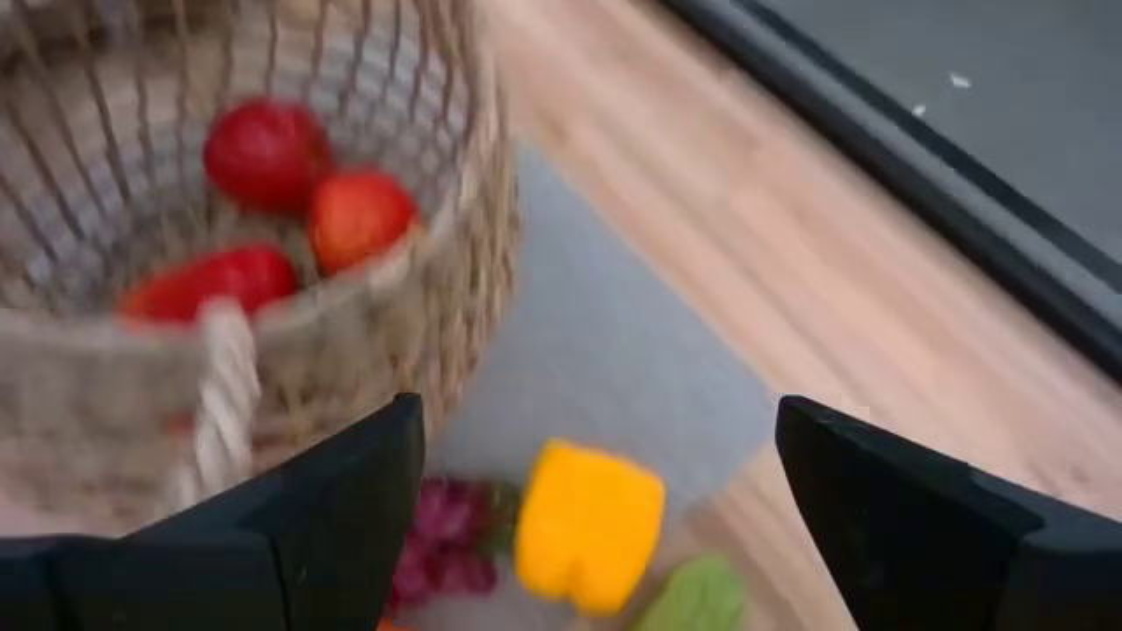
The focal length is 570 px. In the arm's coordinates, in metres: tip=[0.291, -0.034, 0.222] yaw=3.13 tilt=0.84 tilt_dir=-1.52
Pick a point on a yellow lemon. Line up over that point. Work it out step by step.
Yellow lemon: at (588, 523)
Where the gripper would land: (609, 531)
Offset right in the image ≈ -0.009 m
Offset up in the image ≈ 0.004 m
Image right, in the arm's axes = (cos(yaw), sin(yaw)) = (cos(3.13), sin(3.13)) = (-1.000, 0.012)
Image up, in the arm's axes = (-sin(yaw), cos(yaw)) = (-0.012, -1.000)
Move = offset right × image right + offset up × image up = -0.009 × (-1.000, 0.012) + 0.004 × (-0.012, -1.000) = (0.009, -0.004) m
New position = tip + move = (0.291, -0.034) + (0.009, -0.004) = (0.300, -0.038) m
Length of the move = √(0.009² + (-0.004)²) = 0.010 m
Lined up to begin with (within 0.02 m)? 0.010 < 0.02, so yes
